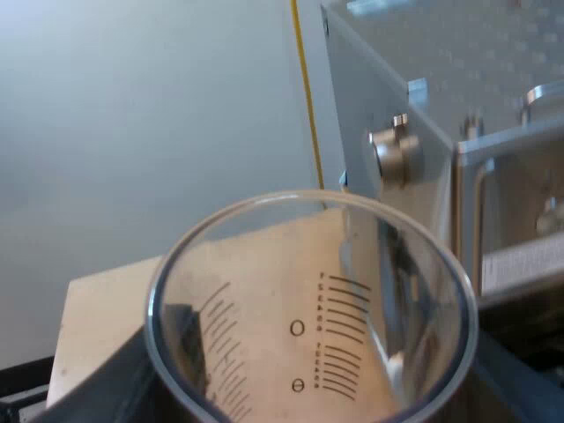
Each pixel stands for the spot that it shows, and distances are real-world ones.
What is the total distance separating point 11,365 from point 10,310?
19.0 centimetres

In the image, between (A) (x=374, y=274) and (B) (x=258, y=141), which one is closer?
(A) (x=374, y=274)

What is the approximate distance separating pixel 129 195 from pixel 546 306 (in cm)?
92.0

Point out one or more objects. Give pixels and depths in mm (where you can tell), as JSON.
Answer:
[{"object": "measuring glass", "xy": [310, 304]}, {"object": "espresso machine", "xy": [493, 62], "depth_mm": 273}]

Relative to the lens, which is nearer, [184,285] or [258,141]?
[184,285]

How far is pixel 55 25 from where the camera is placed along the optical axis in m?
0.948

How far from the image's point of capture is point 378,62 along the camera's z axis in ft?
0.998

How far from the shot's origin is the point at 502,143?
8.73 inches

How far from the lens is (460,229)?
0.823 feet

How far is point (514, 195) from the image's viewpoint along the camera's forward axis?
0.241m

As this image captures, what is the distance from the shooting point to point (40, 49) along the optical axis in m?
0.967

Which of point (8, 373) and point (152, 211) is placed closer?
point (152, 211)

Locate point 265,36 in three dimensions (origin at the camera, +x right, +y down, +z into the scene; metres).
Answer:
(-0.045, -0.361, 1.028)

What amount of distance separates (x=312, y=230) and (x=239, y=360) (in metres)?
0.035

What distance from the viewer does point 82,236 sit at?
121.4 cm

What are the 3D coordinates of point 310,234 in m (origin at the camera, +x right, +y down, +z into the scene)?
(0.005, 0.002, 0.112)

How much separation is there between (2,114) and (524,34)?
39.32 inches

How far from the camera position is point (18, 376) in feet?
4.697
